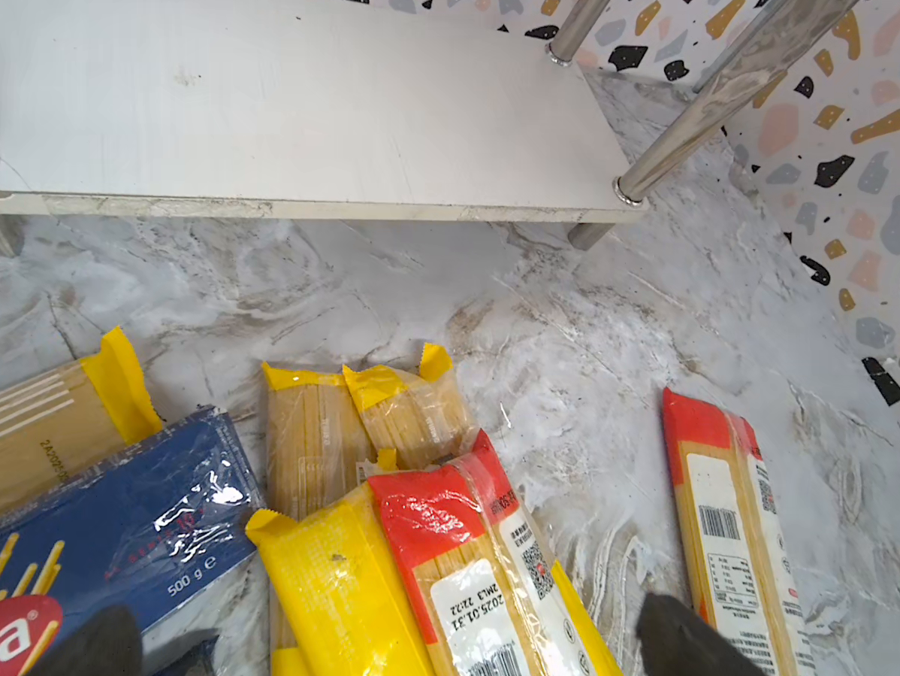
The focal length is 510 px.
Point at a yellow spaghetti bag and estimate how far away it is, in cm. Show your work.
Location: (328, 554)
Endpoints: (306, 661), (416, 622)
Apparent span = √((416 - 306)² + (661 - 622)²) = 117 px
Actual span ≈ 5.4 cm
Depth = focal length · actual span / apparent span = 510 · 5.4 / 117 = 23.5 cm
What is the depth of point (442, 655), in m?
0.240
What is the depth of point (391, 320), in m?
0.377
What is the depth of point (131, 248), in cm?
33.0
